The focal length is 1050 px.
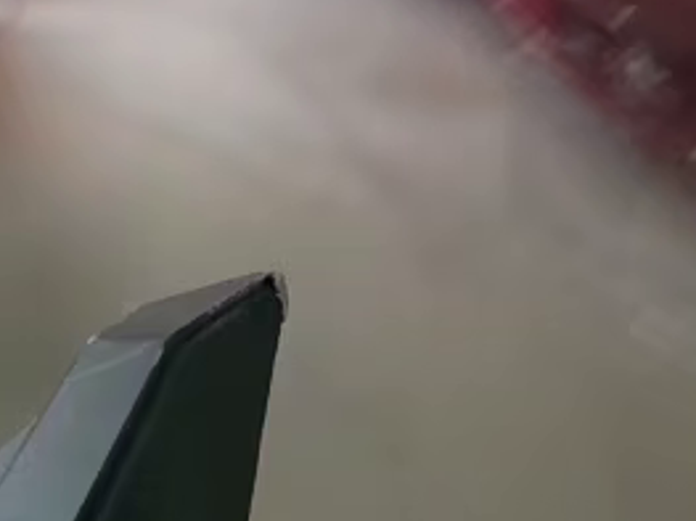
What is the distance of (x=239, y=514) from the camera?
3.61 inches

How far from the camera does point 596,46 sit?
0.559 feet

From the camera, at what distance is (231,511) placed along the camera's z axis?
8.9 centimetres

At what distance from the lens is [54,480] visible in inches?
2.76

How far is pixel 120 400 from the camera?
0.076m
